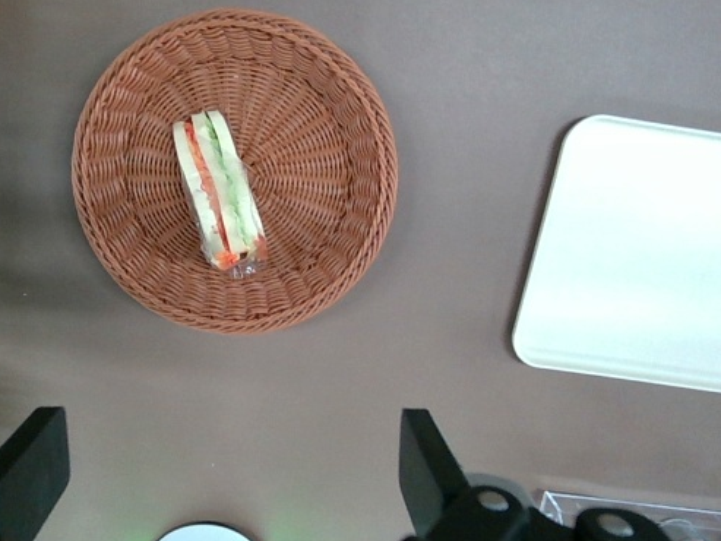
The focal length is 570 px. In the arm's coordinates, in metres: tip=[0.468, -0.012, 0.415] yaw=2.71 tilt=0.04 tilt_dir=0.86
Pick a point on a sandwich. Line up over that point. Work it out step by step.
Sandwich: pixel (218, 193)
Where the gripper would land: (270, 205)
Gap right in the image ≈ -0.042 m
Gap up in the image ≈ 0.021 m
Image right, in the arm's axes = (cos(yaw), sin(yaw)) = (cos(2.71), sin(2.71)) = (-0.908, 0.418)
Image up, in the arm's axes = (-sin(yaw), cos(yaw)) = (-0.418, -0.908)
Move = gap right × image right + gap up × image up = -0.042 × (-0.908, 0.418) + 0.021 × (-0.418, -0.908) = (0.029, -0.037) m
Goal = tip + move = (0.468, -0.012) + (0.029, -0.037) = (0.497, -0.049) m
Length of the move = √(0.029² + (-0.037)²) = 0.047 m
Lined up before moving (within 0.02 m)? 0.047 ≥ 0.02, so no
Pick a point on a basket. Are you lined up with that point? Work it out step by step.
Basket: pixel (123, 97)
Where the gripper would land: (270, 205)
Gap right in the image ≈ -0.131 m
Gap up in the image ≈ 0.104 m
Image right, in the arm's axes = (cos(yaw), sin(yaw)) = (cos(2.71), sin(2.71)) = (-0.908, 0.418)
Image up, in the arm's axes = (-sin(yaw), cos(yaw)) = (-0.418, -0.908)
Move = gap right × image right + gap up × image up = -0.131 × (-0.908, 0.418) + 0.104 × (-0.418, -0.908) = (0.075, -0.149) m
Goal = tip + move = (0.468, -0.012) + (0.075, -0.149) = (0.543, -0.161) m
Length of the move = √(0.075² + (-0.149)²) = 0.167 m
Lined up (within 0.02 m)? 0.167 ≥ 0.02, so no
